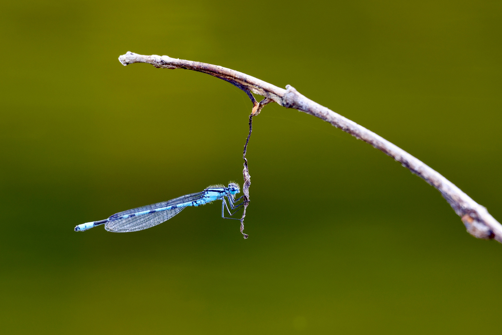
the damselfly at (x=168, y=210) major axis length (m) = 0.032
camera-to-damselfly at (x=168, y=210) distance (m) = 0.071
